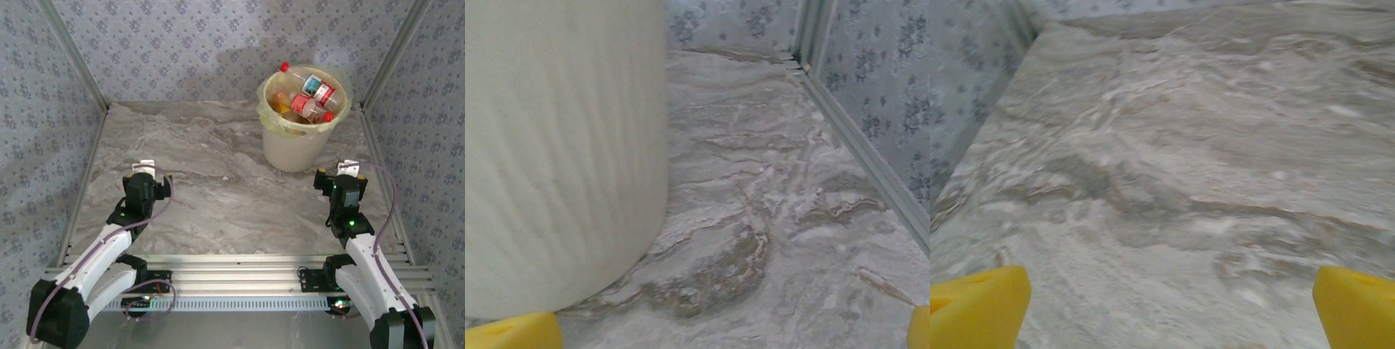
By how much should the gripper move forward to bring its tips level with the metal rail @ [893, 193] (m)? Leave out the unit. Answer: 0.287
Before grasping the metal rail @ [893, 193], does the gripper need to go left? True or false? Answer: false
